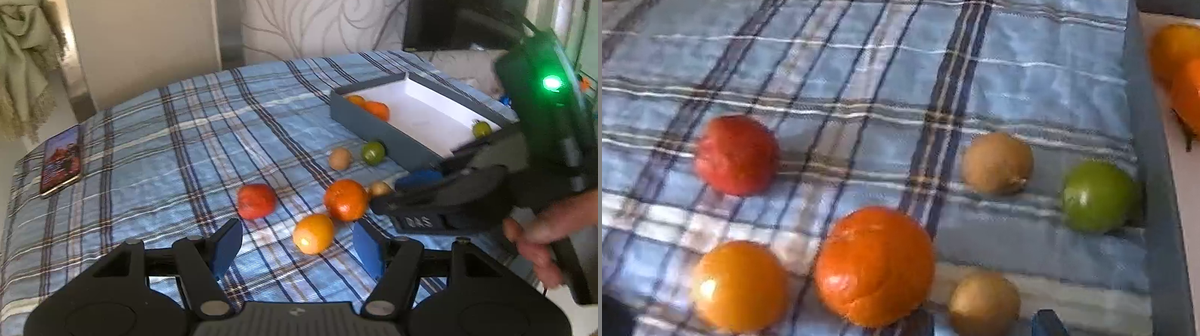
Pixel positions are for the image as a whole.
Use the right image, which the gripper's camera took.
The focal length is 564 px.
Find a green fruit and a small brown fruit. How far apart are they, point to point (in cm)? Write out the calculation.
Green fruit: pixel (1100, 196), depth ~ 19.4 cm
Small brown fruit: pixel (984, 310), depth ~ 16.6 cm
Difference in the image plane ~ 5.3 cm
Depth difference = 19.4 - 16.6 = 2.8 cm
Distance = sqrt(difference in the image plane**2 + depth difference**2) = sqrt(5.3**2 + 2.8**2) = 6.0 cm
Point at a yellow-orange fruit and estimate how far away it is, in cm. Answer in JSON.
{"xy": [741, 285], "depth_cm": 16.4}
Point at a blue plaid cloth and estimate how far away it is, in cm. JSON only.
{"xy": [836, 25], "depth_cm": 29.6}
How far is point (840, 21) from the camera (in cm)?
29.9
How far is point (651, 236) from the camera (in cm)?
20.2
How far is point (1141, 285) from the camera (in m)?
0.190
